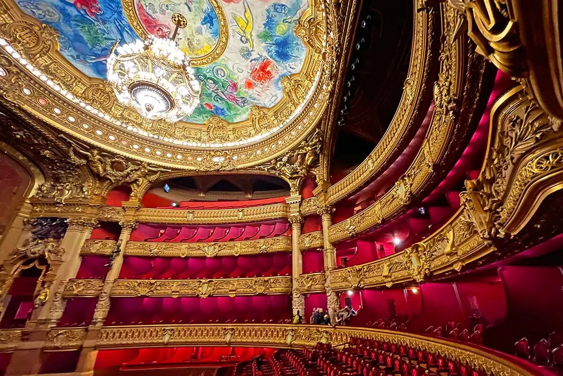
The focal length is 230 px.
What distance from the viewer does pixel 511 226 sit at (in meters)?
2.14

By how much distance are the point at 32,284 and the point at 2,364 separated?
254 centimetres

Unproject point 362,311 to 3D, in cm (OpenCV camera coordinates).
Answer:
(228, 348, 661)

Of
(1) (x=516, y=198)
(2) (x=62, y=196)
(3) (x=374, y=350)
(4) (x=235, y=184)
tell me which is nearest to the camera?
(1) (x=516, y=198)

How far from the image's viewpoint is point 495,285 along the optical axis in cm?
449

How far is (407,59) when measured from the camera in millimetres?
6762

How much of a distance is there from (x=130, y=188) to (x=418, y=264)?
1234 cm

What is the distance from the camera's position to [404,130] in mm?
5145

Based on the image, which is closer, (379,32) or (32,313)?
(379,32)

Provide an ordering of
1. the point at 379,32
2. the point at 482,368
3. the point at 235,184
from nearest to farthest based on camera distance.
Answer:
the point at 482,368
the point at 379,32
the point at 235,184

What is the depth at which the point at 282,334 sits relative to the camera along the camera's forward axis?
722 cm

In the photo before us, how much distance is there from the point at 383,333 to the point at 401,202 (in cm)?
269

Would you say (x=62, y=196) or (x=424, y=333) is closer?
(x=424, y=333)

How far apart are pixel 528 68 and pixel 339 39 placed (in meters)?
5.34

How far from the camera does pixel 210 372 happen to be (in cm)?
747

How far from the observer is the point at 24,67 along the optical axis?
8.35 metres

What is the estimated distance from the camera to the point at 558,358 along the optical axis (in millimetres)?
2221

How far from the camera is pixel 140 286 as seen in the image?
892 centimetres

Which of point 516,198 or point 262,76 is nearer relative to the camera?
point 516,198

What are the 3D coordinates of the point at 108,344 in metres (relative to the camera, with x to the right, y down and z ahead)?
(-5.74, 5.20, 7.79)

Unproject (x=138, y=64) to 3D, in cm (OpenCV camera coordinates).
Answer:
(-477, -411, 780)

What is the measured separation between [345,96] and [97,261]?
448 inches

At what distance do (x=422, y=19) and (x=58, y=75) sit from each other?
12559 mm
